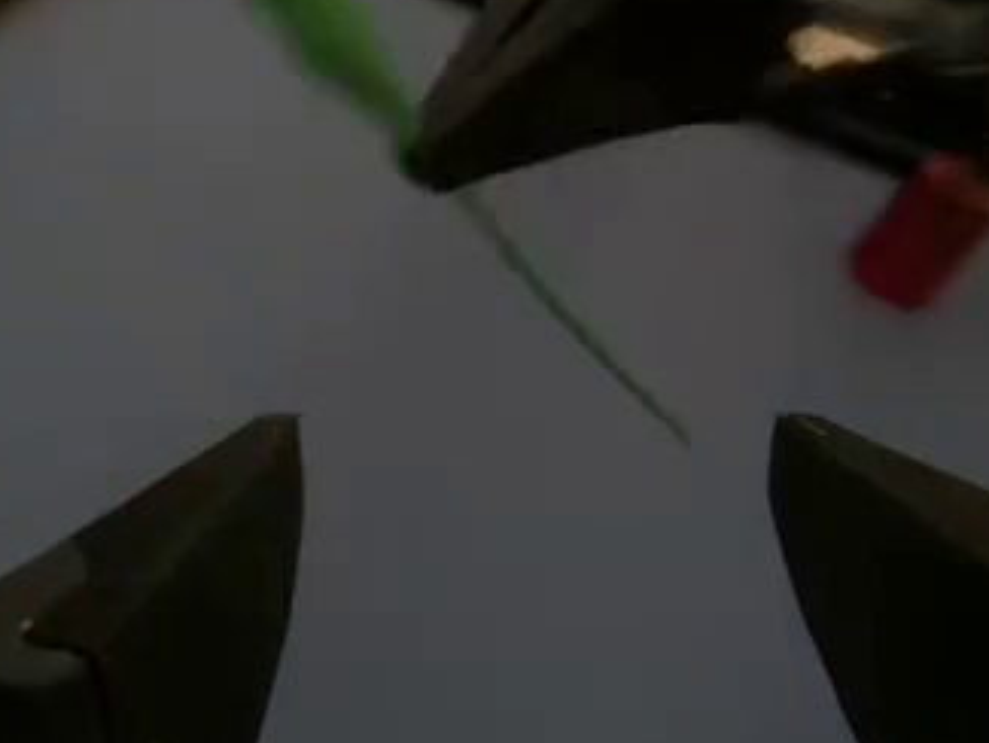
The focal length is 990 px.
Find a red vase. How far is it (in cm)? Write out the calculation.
Position in the image: (932, 229)
Opposite edges: (876, 294), (976, 174)
Size in the image = √((976 − 876)² + (294 − 174)²) = 156 px
Real size ≈ 9.3 cm
Distance = focal length × real size ÷ size in the image = 990 × 9.3 ÷ 156 = 59.0 cm
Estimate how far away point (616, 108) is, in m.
0.237
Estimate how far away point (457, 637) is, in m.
0.411
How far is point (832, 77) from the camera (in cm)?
72.3
